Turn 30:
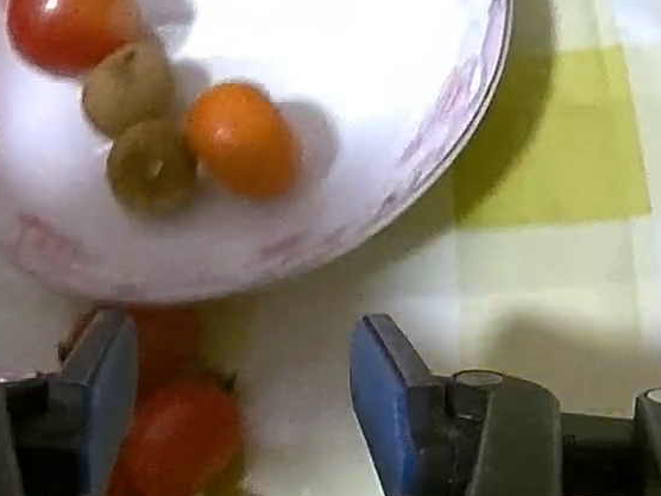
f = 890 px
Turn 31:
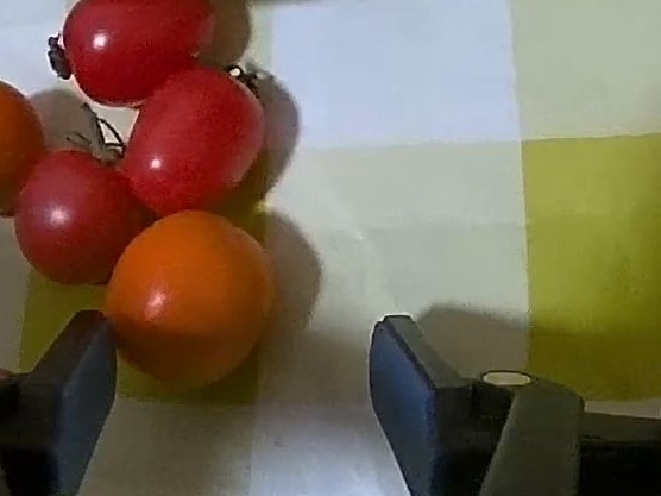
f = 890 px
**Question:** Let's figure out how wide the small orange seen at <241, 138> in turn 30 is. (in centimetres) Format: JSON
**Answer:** {"answer_cm": 3.5}

